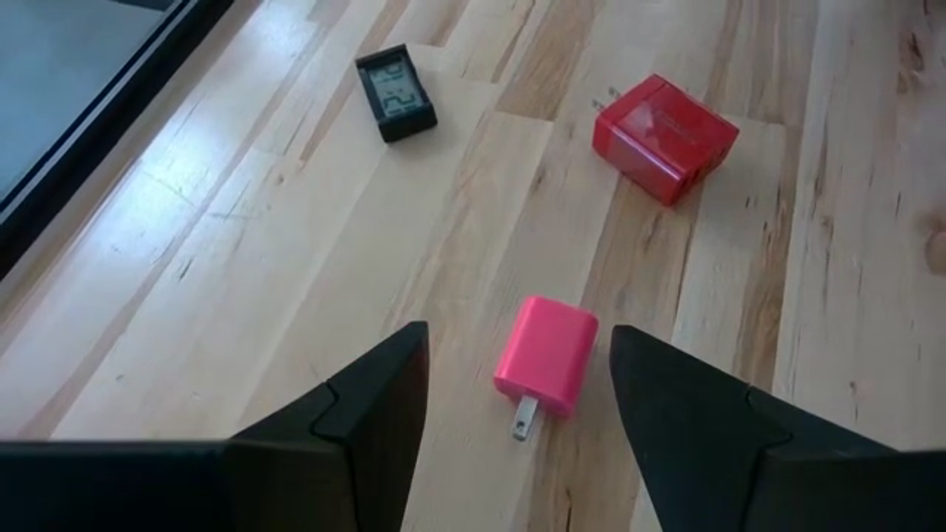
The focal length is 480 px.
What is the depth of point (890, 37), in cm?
28.4
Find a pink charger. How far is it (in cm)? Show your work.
Location: (547, 352)
Endpoints: (518, 439), (562, 305)
Size in the image = √((562 - 518)² + (439 - 305)²) = 141 px
Real size ≈ 5.7 cm
Depth = focal length × real size / size in the image = 480 × 5.7 / 141 = 19.4 cm
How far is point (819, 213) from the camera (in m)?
0.239
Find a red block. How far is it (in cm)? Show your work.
Location: (665, 136)
Endpoints: (611, 103), (708, 171)
Size in the image = √((708 - 611)² + (171 - 103)²) = 118 px
Real size ≈ 6.0 cm
Depth = focal length × real size / size in the image = 480 × 6.0 / 118 = 24.4 cm
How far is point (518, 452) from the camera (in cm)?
20.6
